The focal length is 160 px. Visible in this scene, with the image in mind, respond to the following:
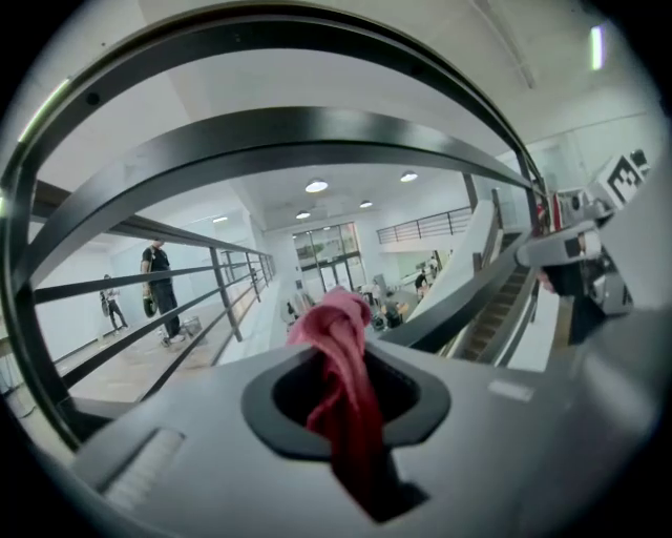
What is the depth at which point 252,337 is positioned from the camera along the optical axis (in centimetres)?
115.1

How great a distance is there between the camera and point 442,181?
181.50 inches

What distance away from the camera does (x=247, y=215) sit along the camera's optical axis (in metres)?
3.768

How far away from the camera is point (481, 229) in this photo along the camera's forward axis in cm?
276.8

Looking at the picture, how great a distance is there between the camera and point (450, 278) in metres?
2.358

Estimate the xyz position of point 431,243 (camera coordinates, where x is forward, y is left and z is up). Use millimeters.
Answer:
(5497, -3558, 652)

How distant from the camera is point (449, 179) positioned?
4344 mm

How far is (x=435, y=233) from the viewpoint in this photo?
5333mm

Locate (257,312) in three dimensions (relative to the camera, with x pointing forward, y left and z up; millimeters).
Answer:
(1782, 985, -647)

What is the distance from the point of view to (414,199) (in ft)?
19.536

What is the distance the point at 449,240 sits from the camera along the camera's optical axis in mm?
4769
